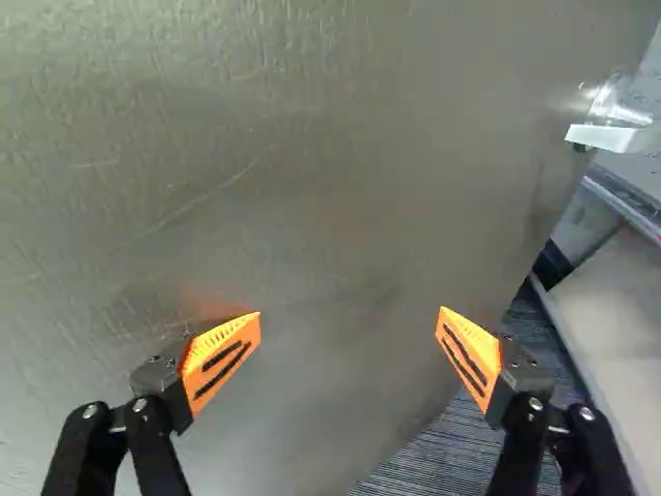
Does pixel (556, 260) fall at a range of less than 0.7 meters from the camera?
No.
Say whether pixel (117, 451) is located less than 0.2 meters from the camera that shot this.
Yes.
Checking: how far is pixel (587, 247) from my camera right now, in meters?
1.31
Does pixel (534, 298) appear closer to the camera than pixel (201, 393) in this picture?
No.
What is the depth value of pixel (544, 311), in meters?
1.26
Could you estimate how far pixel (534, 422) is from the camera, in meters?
0.10
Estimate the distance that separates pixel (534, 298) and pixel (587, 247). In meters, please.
0.39
